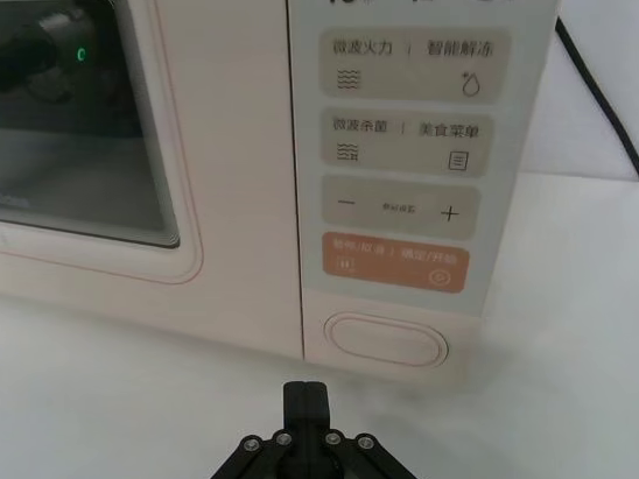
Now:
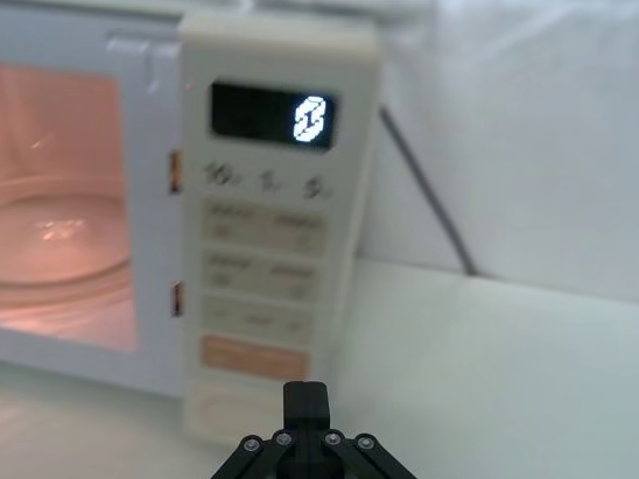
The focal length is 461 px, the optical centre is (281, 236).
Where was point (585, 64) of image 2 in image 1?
out of view
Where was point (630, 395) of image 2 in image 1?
out of view
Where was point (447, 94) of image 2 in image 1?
out of view
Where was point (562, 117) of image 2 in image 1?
out of view
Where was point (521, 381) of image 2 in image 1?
out of view
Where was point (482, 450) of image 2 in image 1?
out of view
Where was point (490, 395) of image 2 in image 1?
out of view
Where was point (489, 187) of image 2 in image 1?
out of view
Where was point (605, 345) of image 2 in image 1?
out of view
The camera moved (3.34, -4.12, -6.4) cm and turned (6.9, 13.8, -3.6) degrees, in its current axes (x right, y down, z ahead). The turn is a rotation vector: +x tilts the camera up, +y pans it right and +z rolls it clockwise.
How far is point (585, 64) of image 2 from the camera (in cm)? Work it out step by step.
Match in image 1: out of view, so can't triangulate
Depth: about 23.2 cm
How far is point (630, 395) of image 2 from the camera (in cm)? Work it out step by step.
Match in image 1: out of view, so can't triangulate
Depth: about 22.8 cm
